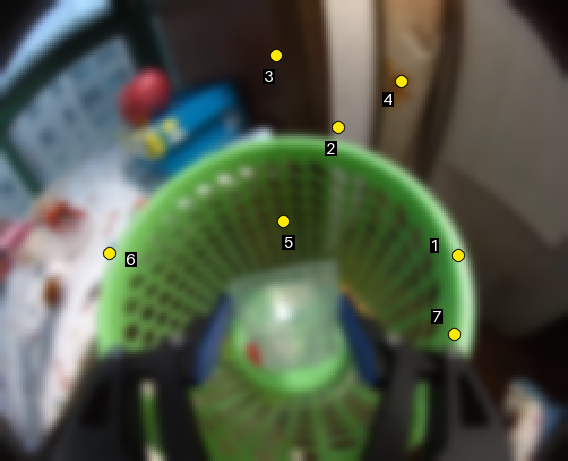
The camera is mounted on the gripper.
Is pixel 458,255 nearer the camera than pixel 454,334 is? No
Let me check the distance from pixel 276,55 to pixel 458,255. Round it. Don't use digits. Twenty-seven centimetres
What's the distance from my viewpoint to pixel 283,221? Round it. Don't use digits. Twenty-seven centimetres
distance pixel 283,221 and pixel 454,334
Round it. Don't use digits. Twenty-three centimetres
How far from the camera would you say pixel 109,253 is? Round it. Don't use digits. Twenty-two centimetres
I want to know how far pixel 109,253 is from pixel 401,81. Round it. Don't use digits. Sixty-two centimetres
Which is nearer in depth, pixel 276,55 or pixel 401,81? Pixel 276,55
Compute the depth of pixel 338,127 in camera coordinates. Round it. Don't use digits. Thirty-nine centimetres
